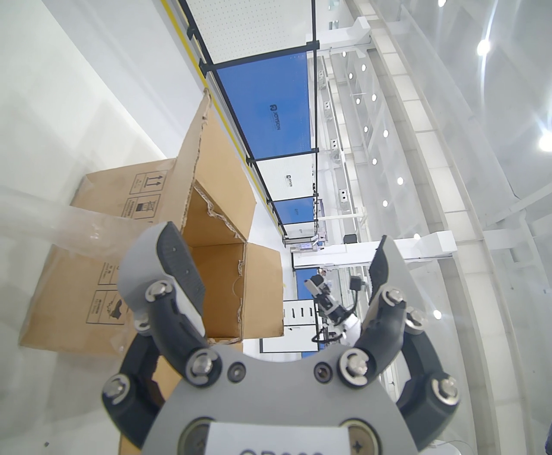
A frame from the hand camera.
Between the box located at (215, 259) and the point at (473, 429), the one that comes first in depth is the box located at (215, 259).
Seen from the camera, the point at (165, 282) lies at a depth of 8 cm.
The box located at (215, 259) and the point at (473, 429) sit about 665 cm from each other.
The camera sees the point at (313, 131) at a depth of 281 cm.
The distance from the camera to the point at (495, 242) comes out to 378 cm.
